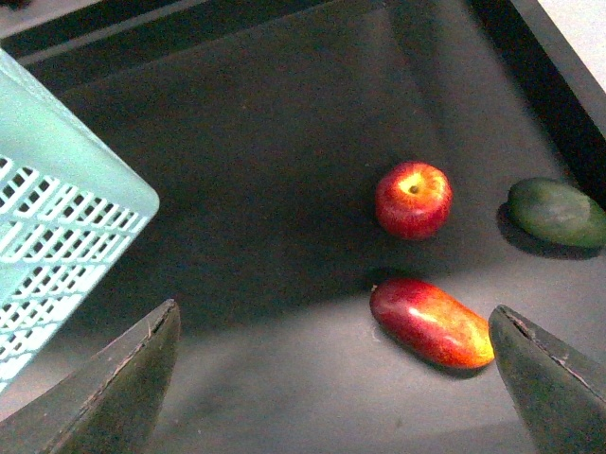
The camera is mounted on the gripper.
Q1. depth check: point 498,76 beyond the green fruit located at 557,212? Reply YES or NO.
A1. YES

